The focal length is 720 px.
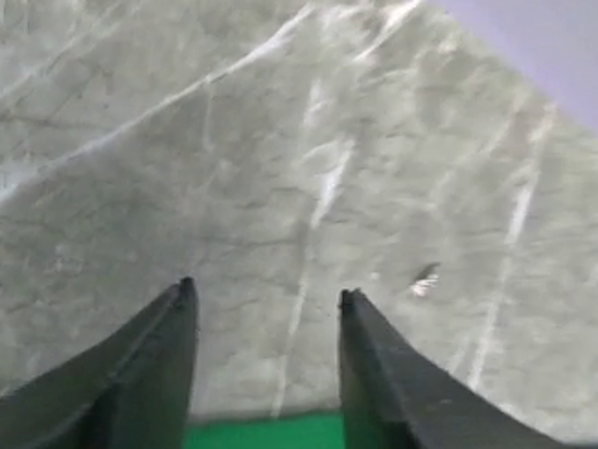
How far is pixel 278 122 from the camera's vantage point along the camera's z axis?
226 mm

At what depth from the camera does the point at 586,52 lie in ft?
0.822

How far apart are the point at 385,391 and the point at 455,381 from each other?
0.43 inches

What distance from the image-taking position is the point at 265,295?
0.235 metres

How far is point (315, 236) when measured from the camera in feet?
0.795

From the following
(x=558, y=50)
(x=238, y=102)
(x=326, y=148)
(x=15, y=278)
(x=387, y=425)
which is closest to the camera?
(x=387, y=425)

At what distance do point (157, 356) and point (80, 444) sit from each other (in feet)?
0.110

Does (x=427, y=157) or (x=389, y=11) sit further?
(x=427, y=157)

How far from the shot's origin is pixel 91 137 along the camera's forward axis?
194 mm

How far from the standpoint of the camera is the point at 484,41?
10.64 inches

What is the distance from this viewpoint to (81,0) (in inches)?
7.32

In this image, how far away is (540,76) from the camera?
28.3 cm

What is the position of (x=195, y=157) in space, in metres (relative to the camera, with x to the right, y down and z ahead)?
(-0.030, -0.020, 0.212)

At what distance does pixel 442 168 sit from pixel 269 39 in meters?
0.088

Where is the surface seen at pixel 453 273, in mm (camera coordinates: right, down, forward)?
(61, 19, 283)

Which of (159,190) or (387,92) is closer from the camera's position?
(159,190)

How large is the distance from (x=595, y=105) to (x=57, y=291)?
8.67 inches

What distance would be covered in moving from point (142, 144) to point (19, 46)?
0.135 feet

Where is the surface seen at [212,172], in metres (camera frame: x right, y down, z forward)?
(-0.026, -0.016, 0.217)

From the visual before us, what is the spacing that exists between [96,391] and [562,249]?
0.272 metres

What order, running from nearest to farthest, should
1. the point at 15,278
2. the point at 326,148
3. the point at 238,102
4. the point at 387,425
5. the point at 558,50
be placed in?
the point at 387,425
the point at 15,278
the point at 238,102
the point at 326,148
the point at 558,50

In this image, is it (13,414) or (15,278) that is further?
(15,278)

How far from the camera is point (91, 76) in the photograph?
0.627 ft
